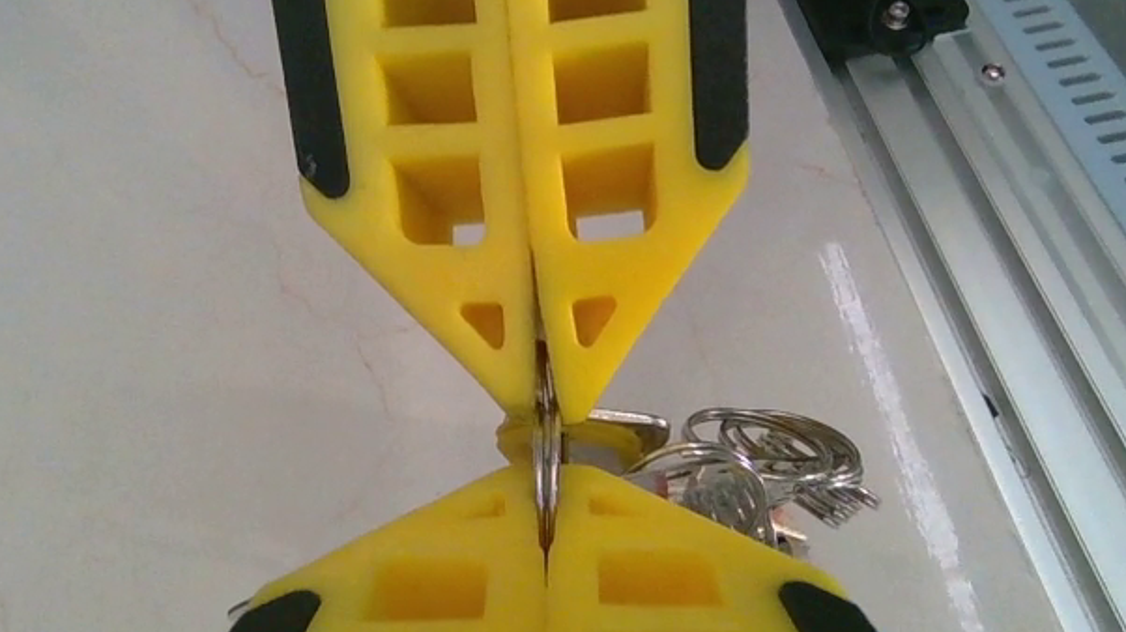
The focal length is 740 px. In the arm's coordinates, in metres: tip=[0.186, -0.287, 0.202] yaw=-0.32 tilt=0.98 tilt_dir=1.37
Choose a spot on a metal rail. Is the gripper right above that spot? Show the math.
Metal rail: pixel (1044, 144)
Spot straight below the gripper: (643, 604)
Offset right in the picture ≈ 0.185 m
Offset up in the picture ≈ 0.175 m
Picture right, in the arm's axes = (cos(yaw), sin(yaw)) = (cos(-0.32), sin(-0.32)) = (0.949, -0.315)
Picture up, in the arm's axes = (-sin(yaw), cos(yaw)) = (0.315, 0.949)
Move = offset right · picture right + offset up · picture up = 0.185 · (0.949, -0.315) + 0.175 · (0.315, 0.949) = (0.231, 0.108) m
Goal = tip + move = (0.186, -0.287) + (0.231, 0.108) = (0.417, -0.179) m
Distance to move = √(0.231² + 0.108²) = 0.255 m
Lined up (within 0.02 m)? 0.255 ≥ 0.02, so no
